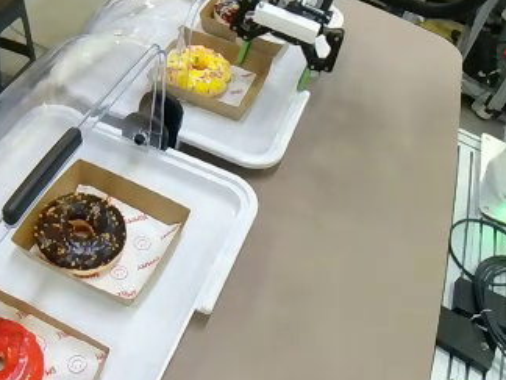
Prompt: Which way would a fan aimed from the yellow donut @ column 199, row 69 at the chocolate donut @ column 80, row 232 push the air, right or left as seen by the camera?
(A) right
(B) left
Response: (B) left

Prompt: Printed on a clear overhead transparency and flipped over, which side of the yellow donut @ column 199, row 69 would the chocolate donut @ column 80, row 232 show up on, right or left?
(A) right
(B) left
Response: (A) right

